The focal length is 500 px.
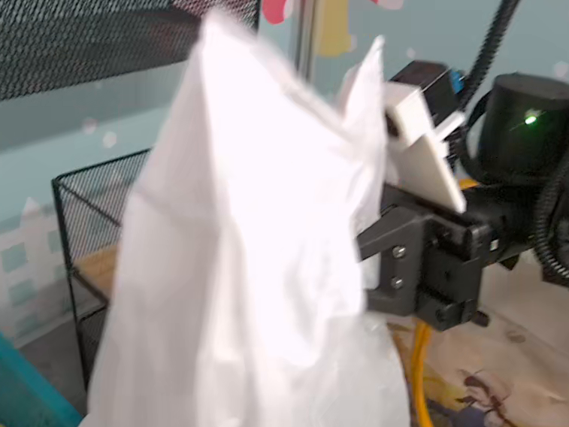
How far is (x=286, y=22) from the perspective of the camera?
2.873ft

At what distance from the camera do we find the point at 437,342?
448 mm

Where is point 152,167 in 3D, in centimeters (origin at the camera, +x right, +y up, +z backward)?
(-2.6, 0.8, -10.0)

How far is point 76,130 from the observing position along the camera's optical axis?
63.1cm

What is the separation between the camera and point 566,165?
0.335 meters

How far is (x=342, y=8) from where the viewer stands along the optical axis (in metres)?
0.862

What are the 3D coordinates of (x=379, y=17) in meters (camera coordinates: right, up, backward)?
(0.151, 0.293, -0.824)

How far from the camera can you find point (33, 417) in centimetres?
44.1

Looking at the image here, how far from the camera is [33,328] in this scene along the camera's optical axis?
0.667 meters

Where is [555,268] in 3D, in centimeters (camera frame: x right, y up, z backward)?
(18.3, -3.6, -34.4)

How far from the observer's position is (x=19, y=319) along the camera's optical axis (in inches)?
25.53

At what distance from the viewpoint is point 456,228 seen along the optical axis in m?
0.312
